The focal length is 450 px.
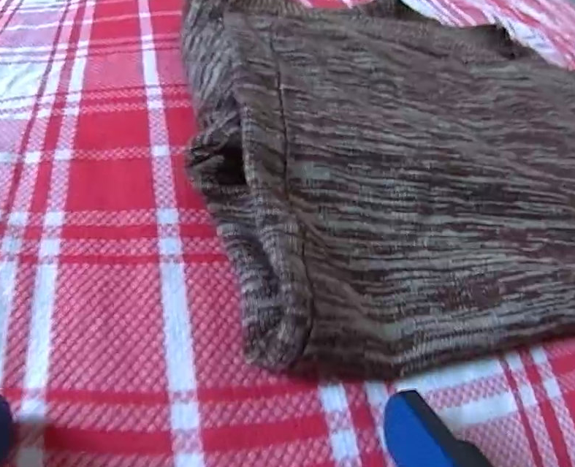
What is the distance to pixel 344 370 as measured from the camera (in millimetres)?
119

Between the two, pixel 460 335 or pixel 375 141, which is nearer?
pixel 460 335

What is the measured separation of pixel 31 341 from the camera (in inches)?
4.23

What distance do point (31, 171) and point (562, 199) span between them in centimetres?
24.6

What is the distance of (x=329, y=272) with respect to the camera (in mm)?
134

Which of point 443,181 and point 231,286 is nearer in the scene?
point 231,286

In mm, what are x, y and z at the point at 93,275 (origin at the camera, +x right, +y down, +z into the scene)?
(-59, 13, 127)

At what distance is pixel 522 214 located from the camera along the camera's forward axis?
0.593 feet

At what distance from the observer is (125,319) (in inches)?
4.69

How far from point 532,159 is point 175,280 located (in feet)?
0.649

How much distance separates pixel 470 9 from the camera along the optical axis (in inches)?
16.95

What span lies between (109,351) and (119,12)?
260mm

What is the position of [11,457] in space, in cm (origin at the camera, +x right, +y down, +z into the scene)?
(-6.6, 5.5, 8.5)

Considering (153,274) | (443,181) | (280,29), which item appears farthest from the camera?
(280,29)

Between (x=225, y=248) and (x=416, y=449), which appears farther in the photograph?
(x=225, y=248)

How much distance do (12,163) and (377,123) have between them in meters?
0.160

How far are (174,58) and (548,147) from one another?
0.732 feet

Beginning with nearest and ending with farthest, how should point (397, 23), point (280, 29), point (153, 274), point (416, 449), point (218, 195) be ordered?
point (416, 449) < point (153, 274) < point (218, 195) < point (280, 29) < point (397, 23)

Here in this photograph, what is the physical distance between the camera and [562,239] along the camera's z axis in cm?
17.7

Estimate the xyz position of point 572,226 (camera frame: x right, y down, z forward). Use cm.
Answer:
(14.0, -0.6, 18.6)

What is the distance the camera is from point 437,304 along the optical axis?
0.452ft

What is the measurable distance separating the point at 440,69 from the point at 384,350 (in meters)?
0.213

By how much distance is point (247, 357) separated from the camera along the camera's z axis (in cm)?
11.8
